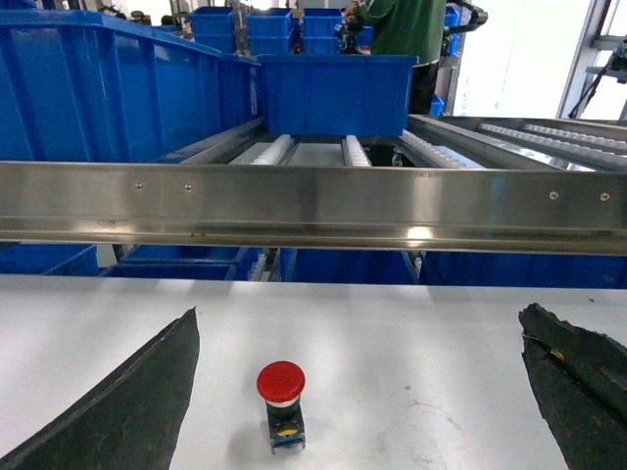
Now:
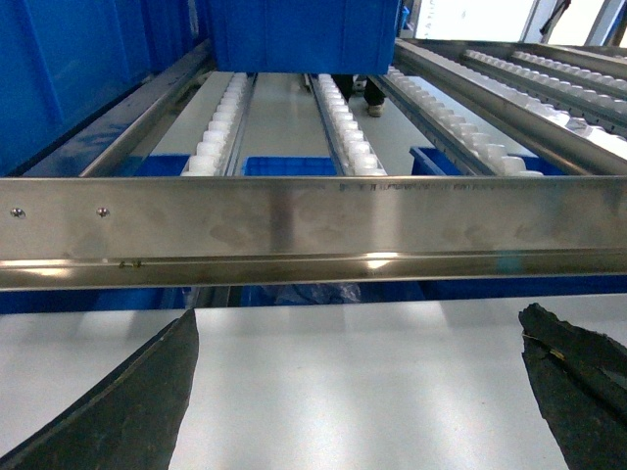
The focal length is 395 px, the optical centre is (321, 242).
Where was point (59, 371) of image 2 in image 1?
[141, 309]
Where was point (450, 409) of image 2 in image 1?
[423, 348]
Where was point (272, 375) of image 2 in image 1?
[290, 320]
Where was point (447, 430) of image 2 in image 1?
[418, 359]
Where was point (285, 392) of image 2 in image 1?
[298, 329]
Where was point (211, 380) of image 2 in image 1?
[245, 320]
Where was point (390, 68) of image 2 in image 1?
[405, 131]
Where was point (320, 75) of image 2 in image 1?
[348, 136]
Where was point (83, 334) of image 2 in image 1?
[158, 289]
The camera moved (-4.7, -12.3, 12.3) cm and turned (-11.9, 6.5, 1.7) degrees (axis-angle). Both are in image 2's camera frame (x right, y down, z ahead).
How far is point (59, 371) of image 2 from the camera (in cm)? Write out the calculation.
Same point in image 1: (141, 309)
Lens distortion: small
Corrected for the turn = (141, 309) rotated by (11.9, -6.5, -1.7) degrees = (88, 234)
Parallax in y = 234 − 371 = -137 px
Pixels from centre = 234 − 242 = -8 px
Depth = (focal length × move down − pixels from centre × move ahead) ÷ parallax = (395 × (-12.3) − (-8) × 12.3) ÷ (-137) = (-4858.5 − (-98.4)) ÷ (-137) = -4760.1 ÷ (-137) = 34.7 cm
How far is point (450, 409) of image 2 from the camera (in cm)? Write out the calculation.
Same point in image 1: (423, 348)
Lens distortion: small
Corrected for the turn = (423, 348) rotated by (11.9, -6.5, -1.7) degrees = (376, 260)
Parallax in y = 260 − 409 = -149 px
Pixels from centre = 260 − 242 = 18 px
Depth = (focal length × move down − pixels from centre × move ahead) ÷ parallax = (395 × (-12.3) − 18 × 12.3) ÷ (-149) = (-4858.5 − 221.4) ÷ (-149) = -5079.9 ÷ (-149) = 34.1 cm
